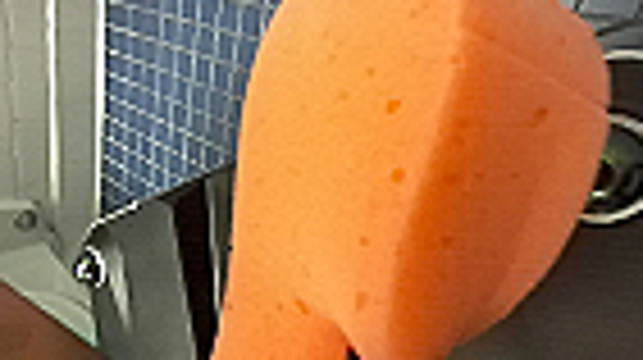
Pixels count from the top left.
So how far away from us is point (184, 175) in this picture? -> I'd estimate 83.3 cm.
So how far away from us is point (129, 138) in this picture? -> I'd estimate 92.4 cm.
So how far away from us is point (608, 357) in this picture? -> I'd estimate 20.5 cm.
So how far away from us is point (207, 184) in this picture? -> I'd estimate 45.5 cm.
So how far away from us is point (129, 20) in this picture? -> I'd estimate 84.7 cm.
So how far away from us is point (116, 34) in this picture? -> I'd estimate 88.2 cm.
